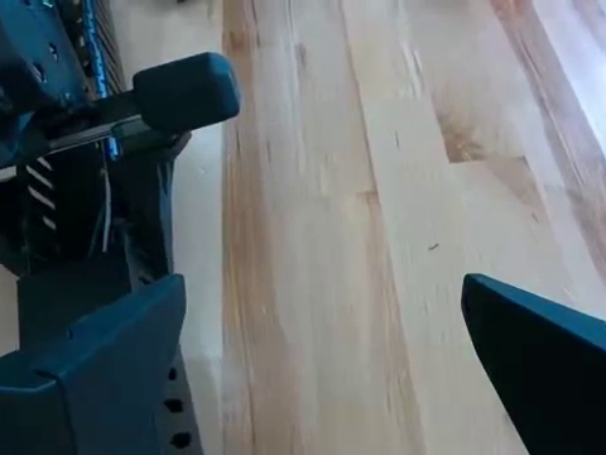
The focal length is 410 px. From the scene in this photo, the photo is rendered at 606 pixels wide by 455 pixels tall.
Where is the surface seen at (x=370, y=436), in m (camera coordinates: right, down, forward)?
(0.031, 0.096, 0.189)

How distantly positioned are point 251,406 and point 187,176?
139 mm

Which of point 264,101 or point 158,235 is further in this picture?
point 264,101

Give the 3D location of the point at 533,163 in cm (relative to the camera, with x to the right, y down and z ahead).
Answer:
(13.6, -3.8, 24.3)

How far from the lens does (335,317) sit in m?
0.214

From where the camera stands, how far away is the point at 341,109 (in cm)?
27.0

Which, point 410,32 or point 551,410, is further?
point 410,32

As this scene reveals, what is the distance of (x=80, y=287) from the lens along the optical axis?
171mm

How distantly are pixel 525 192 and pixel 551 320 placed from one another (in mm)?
180

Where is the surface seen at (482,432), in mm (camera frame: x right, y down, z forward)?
(82, 94, 187)

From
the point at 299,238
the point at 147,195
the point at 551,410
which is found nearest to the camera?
the point at 551,410

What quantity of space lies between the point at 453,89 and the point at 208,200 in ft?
0.568

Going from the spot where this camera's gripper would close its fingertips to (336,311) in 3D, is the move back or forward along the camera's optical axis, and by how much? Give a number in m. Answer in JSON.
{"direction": "forward", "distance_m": 0.106}

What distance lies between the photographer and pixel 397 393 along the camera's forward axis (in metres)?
0.196

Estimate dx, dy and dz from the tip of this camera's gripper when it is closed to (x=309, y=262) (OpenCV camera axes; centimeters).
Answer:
(-0.6, 0.0, 11.8)

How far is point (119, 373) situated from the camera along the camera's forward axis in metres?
0.074

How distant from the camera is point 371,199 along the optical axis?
0.790 feet

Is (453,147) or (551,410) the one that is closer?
(551,410)

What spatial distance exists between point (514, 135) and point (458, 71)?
0.194 ft

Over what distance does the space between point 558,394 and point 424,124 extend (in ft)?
0.688

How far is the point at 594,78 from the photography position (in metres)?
0.266

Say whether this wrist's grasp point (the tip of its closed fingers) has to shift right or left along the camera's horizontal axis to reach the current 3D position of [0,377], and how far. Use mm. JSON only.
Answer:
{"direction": "left", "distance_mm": 52}

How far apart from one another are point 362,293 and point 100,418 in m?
0.164

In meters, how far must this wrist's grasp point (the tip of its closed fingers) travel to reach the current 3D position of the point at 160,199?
0.110

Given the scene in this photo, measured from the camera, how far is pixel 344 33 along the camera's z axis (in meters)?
0.296

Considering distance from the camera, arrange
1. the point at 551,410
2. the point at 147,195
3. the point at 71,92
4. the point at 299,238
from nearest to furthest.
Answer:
the point at 551,410 → the point at 71,92 → the point at 147,195 → the point at 299,238

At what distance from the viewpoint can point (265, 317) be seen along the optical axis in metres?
0.216
